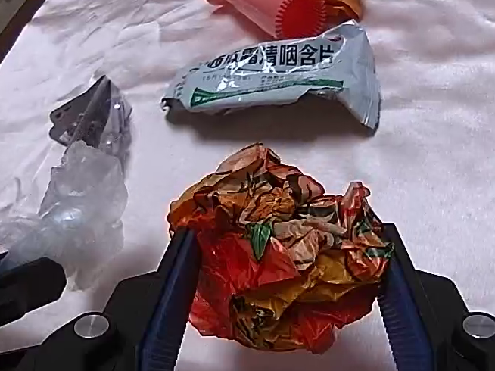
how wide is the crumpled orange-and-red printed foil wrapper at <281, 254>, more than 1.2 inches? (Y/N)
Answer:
Y
